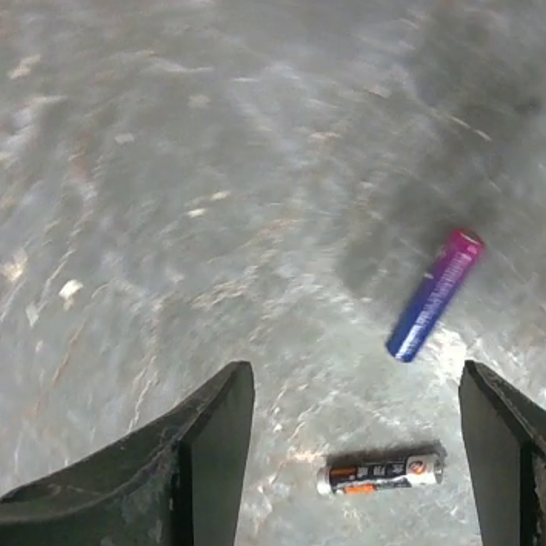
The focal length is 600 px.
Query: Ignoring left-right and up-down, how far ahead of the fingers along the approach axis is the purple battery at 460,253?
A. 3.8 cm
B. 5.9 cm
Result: A
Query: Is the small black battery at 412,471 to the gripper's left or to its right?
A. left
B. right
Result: B
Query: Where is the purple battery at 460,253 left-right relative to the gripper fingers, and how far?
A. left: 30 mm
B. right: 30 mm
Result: B
